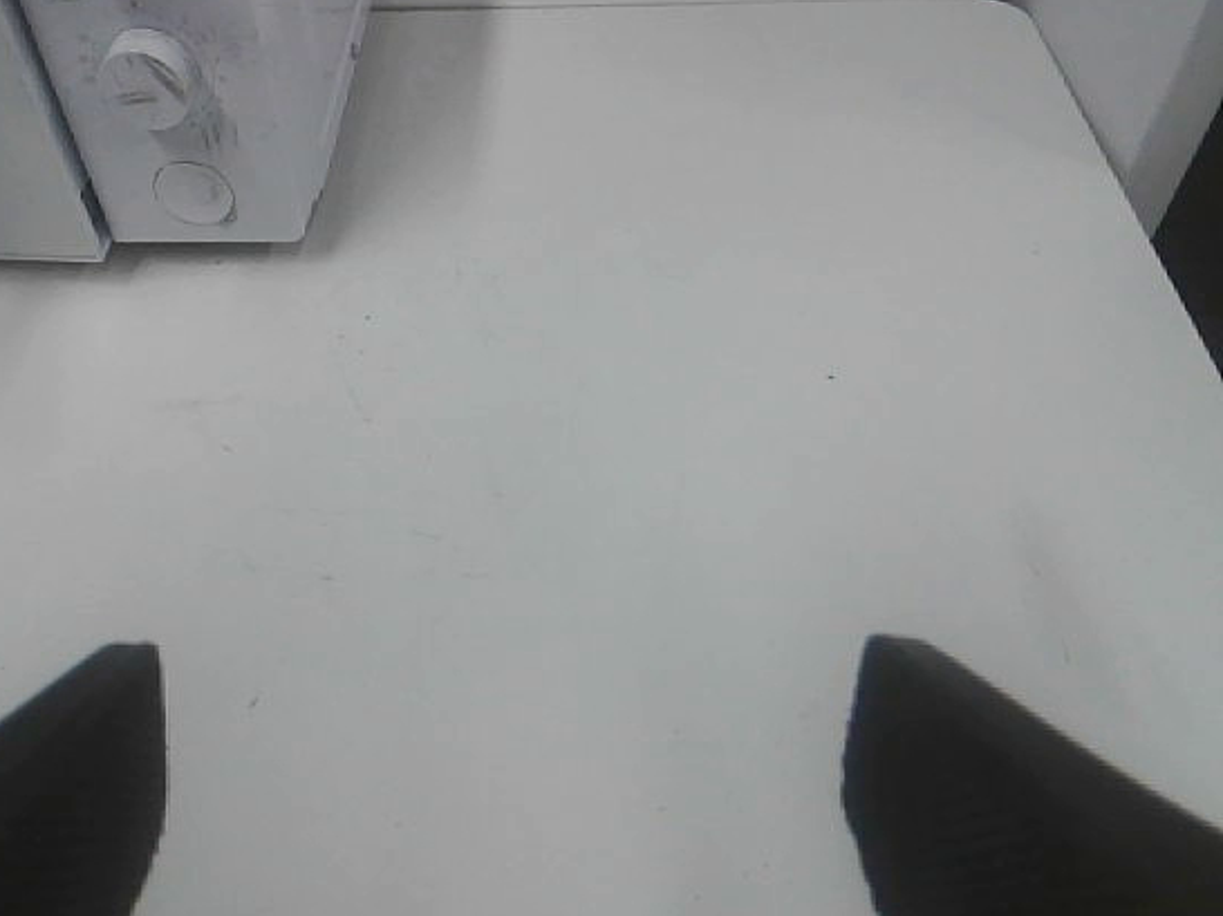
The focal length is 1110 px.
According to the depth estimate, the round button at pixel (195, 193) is 20.1 inches from the camera.
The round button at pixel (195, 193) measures 1.4 inches across.
